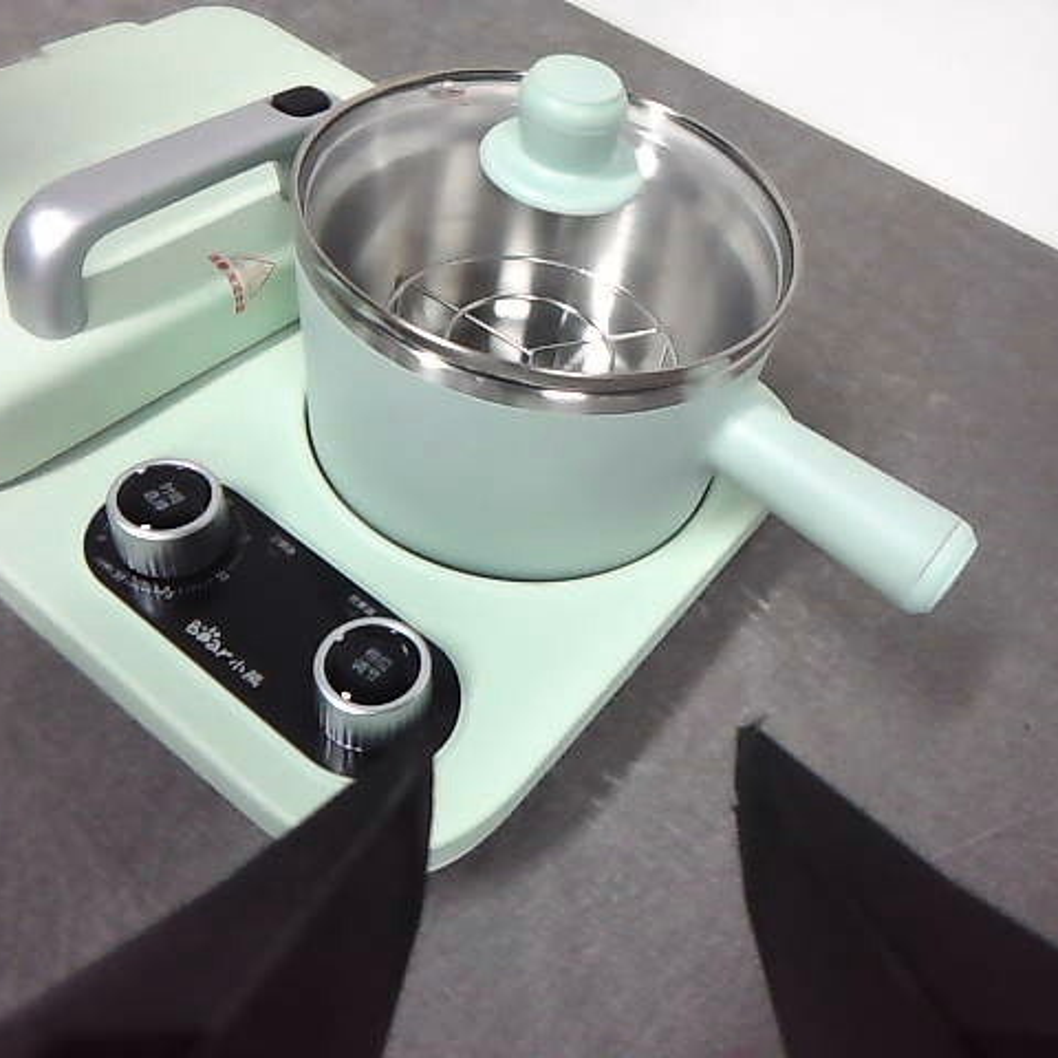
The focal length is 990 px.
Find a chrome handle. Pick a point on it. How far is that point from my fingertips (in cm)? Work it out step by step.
Where the fingertips would meet: at (590, 764), depth ≈ 12.3 cm
Chrome handle: at (104, 223), depth ≈ 30.6 cm
Forward = object depth - fingertip depth = 30.6 - 12.3 = 18.3 cm
Right of the fingertips ≈ -14.7 cm
Down from the fingertips ≈ -12.2 cm
Distance = √(forward² + right² + down²) = √(18.3² + (-14.7)² + (-12.2)²) = 26.5 cm
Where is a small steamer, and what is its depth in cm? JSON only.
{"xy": [519, 452], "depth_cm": 28.3}
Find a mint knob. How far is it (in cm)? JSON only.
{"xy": [549, 126], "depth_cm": 28.2}
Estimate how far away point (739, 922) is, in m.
0.330
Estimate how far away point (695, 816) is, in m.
0.350
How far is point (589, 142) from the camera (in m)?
0.285
